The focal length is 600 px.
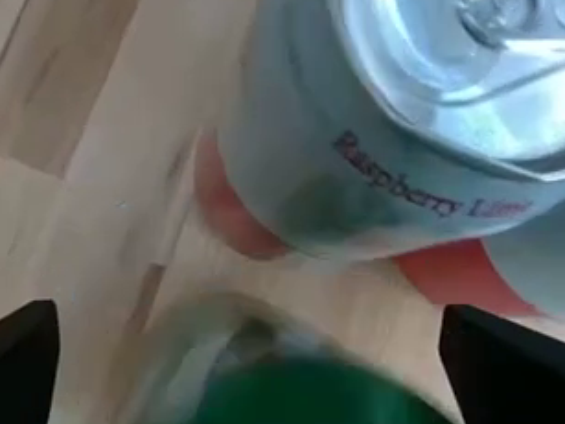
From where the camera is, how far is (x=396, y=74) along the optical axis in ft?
0.286

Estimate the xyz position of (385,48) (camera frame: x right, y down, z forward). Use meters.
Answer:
(0.014, -0.023, 0.087)

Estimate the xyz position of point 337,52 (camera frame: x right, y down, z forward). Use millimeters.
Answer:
(8, -22, 86)

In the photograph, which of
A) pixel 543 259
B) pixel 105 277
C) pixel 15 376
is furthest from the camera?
pixel 105 277

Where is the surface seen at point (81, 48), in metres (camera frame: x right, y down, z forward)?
(-0.084, -0.068, 0.242)

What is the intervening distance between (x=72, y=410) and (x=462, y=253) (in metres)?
0.153

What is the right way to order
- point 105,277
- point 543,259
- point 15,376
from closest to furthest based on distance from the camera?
point 15,376 → point 543,259 → point 105,277

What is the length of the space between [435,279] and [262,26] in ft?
0.364

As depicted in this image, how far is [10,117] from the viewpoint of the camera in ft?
0.754

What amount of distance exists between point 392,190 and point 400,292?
124 mm

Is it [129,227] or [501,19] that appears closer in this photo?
[501,19]

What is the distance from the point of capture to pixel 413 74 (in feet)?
0.287

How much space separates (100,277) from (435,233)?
0.529 ft

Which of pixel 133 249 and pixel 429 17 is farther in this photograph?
pixel 133 249

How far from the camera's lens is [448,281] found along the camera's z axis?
182mm

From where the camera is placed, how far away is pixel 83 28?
24.3 centimetres

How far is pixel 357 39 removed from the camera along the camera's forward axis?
0.284 feet

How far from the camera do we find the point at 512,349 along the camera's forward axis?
0.293 ft

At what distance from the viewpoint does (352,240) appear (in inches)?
4.70

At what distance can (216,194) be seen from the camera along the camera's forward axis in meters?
0.173

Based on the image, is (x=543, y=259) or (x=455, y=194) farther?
(x=543, y=259)

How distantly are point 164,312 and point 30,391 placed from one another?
0.150 m

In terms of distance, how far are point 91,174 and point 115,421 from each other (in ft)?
0.321
